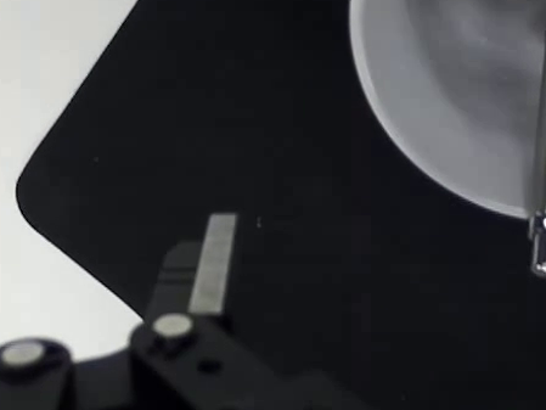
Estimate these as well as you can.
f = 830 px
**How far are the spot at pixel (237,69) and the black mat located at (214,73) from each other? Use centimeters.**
About 0.9 centimeters.

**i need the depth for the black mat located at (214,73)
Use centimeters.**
It's about 29.9 centimeters away.

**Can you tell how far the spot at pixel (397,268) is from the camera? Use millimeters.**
Roughly 313 millimeters from the viewpoint.

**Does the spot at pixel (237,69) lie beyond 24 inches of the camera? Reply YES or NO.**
NO

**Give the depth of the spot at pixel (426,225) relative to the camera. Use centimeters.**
30.2 centimeters.

